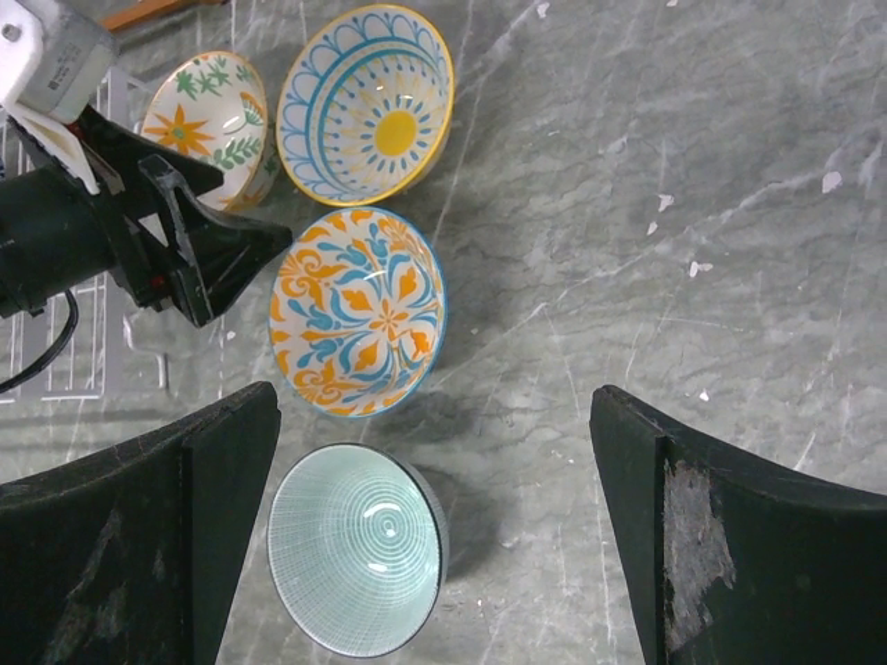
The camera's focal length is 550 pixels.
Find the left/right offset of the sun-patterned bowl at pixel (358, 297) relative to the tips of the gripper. Left by 0.061 metres
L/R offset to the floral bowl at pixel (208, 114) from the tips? Left by 0.185 metres
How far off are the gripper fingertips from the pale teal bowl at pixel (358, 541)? Roughly 0.232 metres
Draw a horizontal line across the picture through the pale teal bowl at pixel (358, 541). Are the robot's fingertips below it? No
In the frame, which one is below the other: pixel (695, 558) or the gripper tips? Pixel (695, 558)
